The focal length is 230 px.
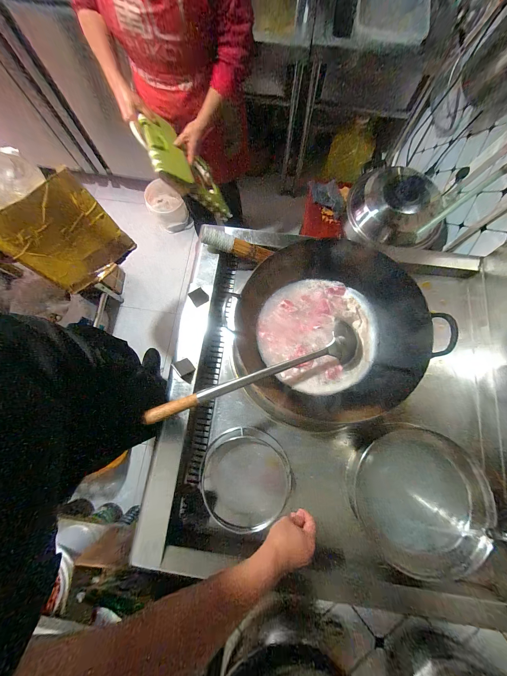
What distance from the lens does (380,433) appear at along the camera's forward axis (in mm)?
607

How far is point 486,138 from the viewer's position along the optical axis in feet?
2.663

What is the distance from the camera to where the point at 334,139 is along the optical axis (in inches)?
56.07

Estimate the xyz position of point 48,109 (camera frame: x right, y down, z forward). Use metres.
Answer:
(-1.101, -1.225, 1.214)

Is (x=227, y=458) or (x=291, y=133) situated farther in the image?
(x=291, y=133)

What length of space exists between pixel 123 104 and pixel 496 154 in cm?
122.2

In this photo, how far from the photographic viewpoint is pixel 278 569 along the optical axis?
0.376 meters

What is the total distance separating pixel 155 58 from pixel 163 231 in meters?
0.997

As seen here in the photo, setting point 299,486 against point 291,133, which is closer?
point 299,486

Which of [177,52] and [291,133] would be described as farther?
[291,133]

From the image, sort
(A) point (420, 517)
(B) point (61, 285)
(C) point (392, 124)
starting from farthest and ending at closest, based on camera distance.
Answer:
(C) point (392, 124)
(A) point (420, 517)
(B) point (61, 285)

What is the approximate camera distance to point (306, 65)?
1099 mm

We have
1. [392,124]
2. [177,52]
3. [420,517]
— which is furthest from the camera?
[392,124]

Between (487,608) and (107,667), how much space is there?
0.748 metres

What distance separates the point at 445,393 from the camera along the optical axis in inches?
26.08

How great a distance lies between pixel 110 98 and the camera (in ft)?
3.754

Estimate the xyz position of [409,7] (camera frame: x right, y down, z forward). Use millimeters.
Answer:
(883, -1867, 1279)

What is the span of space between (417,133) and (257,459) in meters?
1.683

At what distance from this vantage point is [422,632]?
0.479 metres

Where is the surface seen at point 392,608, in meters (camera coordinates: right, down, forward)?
(0.303, 0.589, 0.494)

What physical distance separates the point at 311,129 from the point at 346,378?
1.610m

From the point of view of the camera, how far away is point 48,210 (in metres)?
0.426

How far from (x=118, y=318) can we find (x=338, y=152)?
1.780 metres
